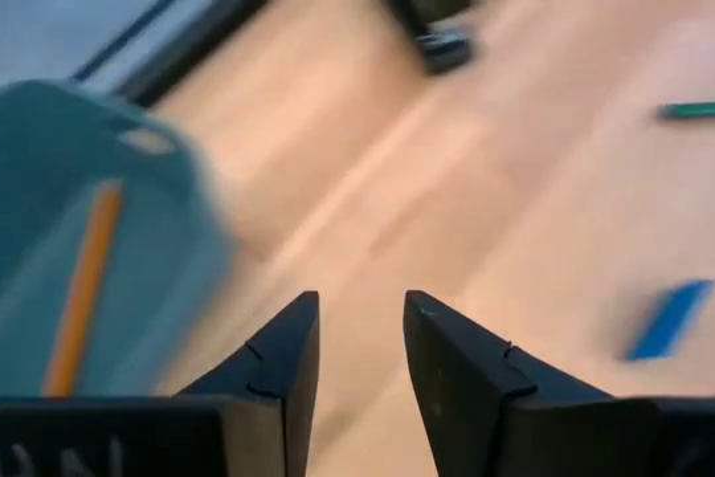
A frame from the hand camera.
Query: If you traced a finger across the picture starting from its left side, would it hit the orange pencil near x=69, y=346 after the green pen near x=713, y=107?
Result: no
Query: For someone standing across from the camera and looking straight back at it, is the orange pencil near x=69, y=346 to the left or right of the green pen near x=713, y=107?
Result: right
